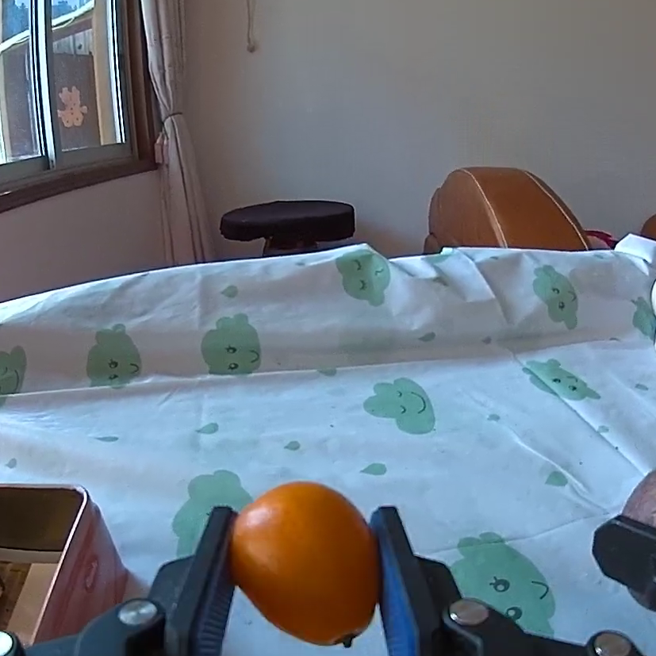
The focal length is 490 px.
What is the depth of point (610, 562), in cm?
10.7
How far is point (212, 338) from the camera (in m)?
0.353
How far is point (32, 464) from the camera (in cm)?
26.1
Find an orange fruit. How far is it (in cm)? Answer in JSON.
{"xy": [301, 548], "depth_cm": 9.7}
